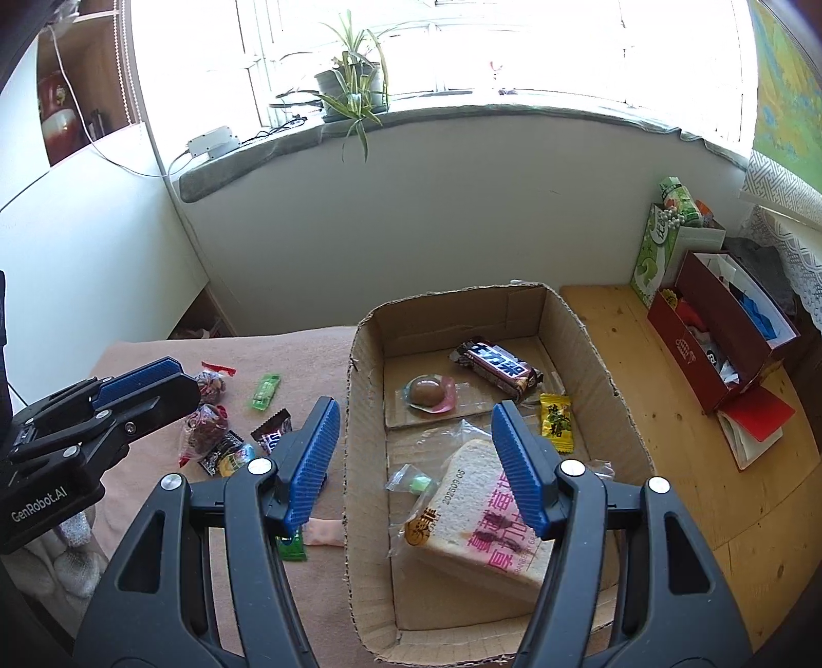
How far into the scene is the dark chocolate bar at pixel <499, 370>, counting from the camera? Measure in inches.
9.6 inches.
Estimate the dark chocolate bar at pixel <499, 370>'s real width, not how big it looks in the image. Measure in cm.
3.0 centimeters.
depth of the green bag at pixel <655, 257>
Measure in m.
0.574 meters.
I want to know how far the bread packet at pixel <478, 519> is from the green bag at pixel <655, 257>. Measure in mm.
734 millimeters.
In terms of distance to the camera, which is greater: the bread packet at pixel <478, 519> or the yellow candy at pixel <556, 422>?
The yellow candy.
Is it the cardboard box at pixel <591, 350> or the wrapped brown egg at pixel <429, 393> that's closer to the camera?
The cardboard box.
